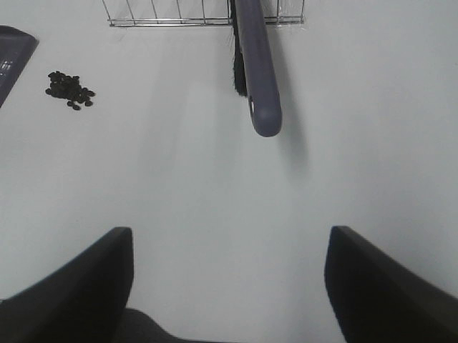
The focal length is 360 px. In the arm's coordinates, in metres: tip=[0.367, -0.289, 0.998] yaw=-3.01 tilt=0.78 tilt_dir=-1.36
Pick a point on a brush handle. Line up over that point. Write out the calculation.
Brush handle: at (254, 64)
Where the gripper would land: (243, 295)
Offset right in the image ≈ 0.016 m
Offset up in the image ≈ 0.194 m
Image right, in the arm's axes = (cos(yaw), sin(yaw)) = (cos(-3.01), sin(-3.01)) = (-0.991, -0.131)
Image up, in the arm's axes = (-sin(yaw), cos(yaw)) = (0.131, -0.991)
Move = offset right * image right + offset up * image up = 0.016 * (-0.991, -0.131) + 0.194 * (0.131, -0.991) = (0.010, -0.194) m
Goal = tip + move = (0.367, -0.289) + (0.010, -0.194) = (0.377, -0.483) m
Distance to move = sqrt(0.010^2 + (-0.194)^2) = 0.194 m
Lined up already (within 0.02 m)? 0.194 >= 0.02, so no
